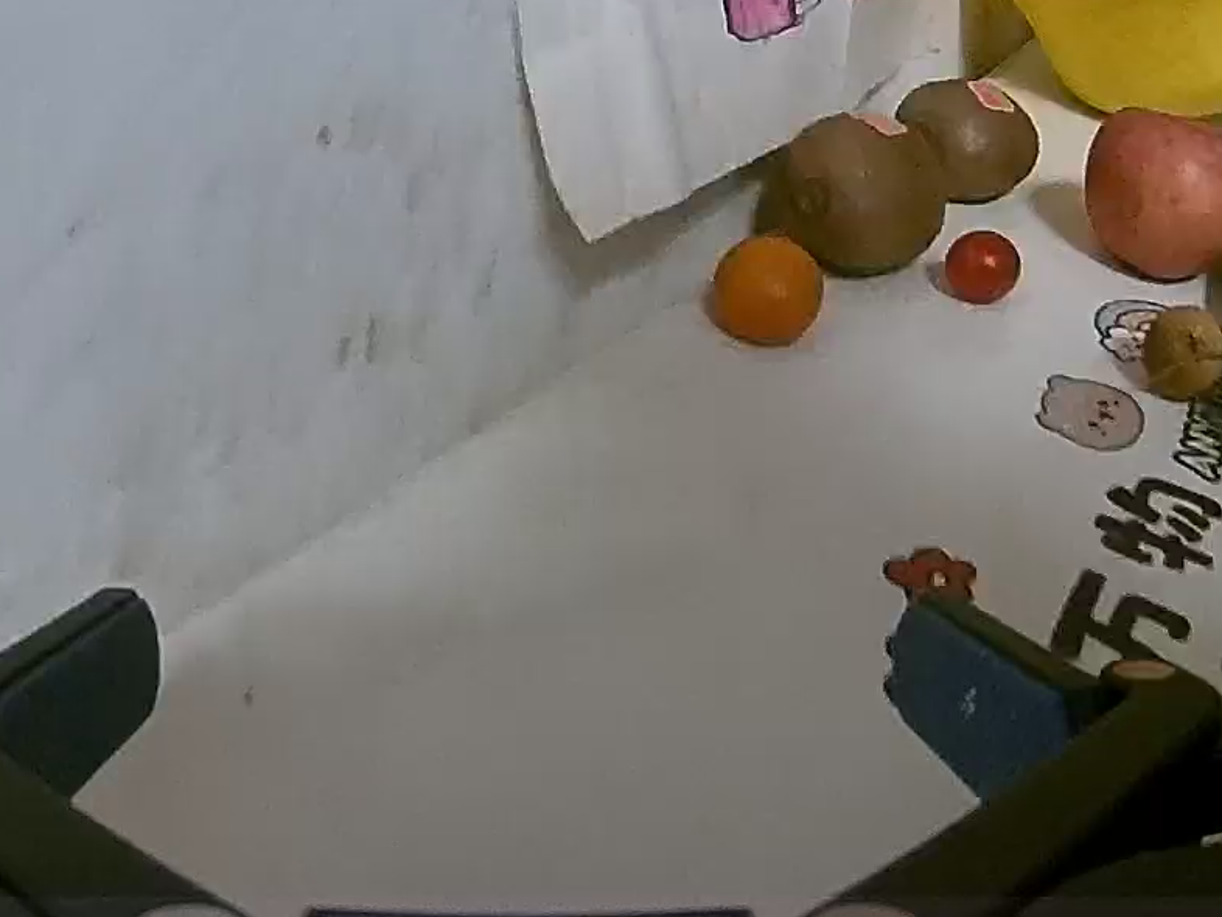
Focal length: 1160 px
the small round orange citrus fruit, width
(Unit: centimeters) No need to be exact. Approximately 3 cm
If I'm looking through this camera, how far away is the yellow bowl, in centimeters? No need to be exact. Approximately 45 cm
distance from camera to the cherry tomato at (978, 271), in centimeters? No need to be exact. Approximately 36 cm
distance from the cherry tomato at (978, 271) to the small round orange citrus fruit at (770, 291), in centimeters? No need to be exact. Approximately 8 cm
